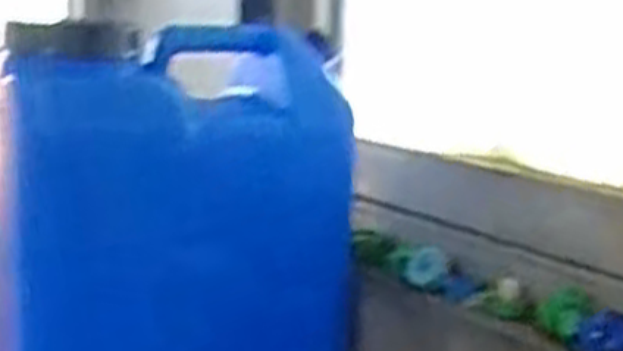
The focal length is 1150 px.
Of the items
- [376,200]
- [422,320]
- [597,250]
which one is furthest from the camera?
[376,200]

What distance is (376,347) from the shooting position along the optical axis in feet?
3.455

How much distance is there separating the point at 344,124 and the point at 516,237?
0.198m

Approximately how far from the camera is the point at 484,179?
1016 mm

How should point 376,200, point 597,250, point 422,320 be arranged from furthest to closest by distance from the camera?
1. point 376,200
2. point 422,320
3. point 597,250

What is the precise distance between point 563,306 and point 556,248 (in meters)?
0.049

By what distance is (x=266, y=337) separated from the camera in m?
1.021

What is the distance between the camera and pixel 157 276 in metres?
1.001

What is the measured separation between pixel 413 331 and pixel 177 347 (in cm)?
20.9

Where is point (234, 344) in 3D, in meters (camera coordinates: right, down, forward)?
(-0.068, 0.150, 1.016)

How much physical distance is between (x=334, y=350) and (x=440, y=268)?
0.120 metres

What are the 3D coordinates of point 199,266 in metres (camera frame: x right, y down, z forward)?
(-0.099, 0.080, 1.009)

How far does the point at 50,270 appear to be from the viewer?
3.300 ft

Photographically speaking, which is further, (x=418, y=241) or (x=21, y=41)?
(x=418, y=241)

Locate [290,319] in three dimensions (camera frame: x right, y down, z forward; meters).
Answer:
(-0.019, 0.128, 1.026)

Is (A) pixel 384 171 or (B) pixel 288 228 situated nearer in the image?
(B) pixel 288 228

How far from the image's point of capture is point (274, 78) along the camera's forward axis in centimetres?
104.8

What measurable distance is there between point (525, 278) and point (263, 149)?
254mm

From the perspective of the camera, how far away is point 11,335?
3.502 ft

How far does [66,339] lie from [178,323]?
10.1 cm

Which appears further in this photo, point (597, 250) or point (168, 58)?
point (168, 58)

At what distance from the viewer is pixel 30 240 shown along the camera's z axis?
39.62 inches

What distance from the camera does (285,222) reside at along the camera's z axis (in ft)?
3.360
